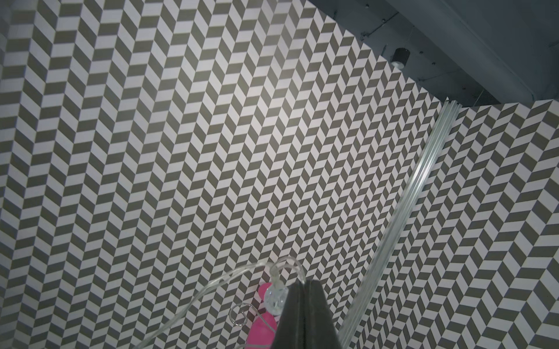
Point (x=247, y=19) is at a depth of 14.6 inches.
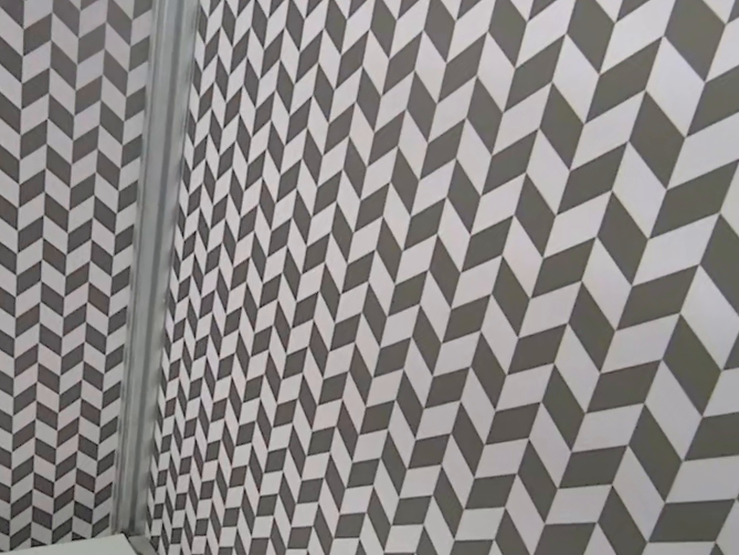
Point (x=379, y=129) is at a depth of 20.0 inches.
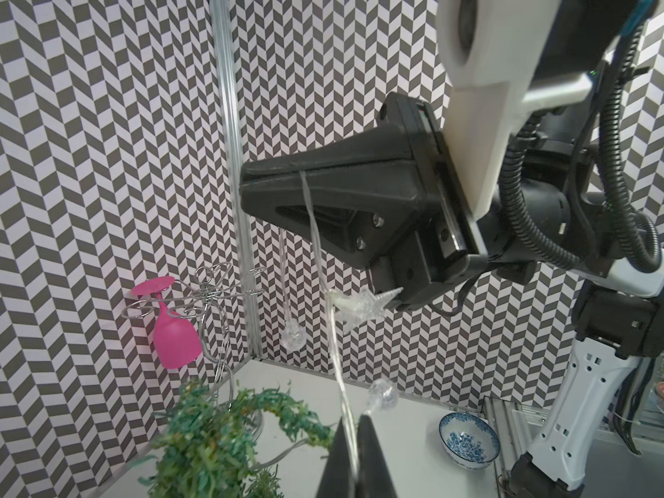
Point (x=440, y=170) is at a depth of 5.5 inches.
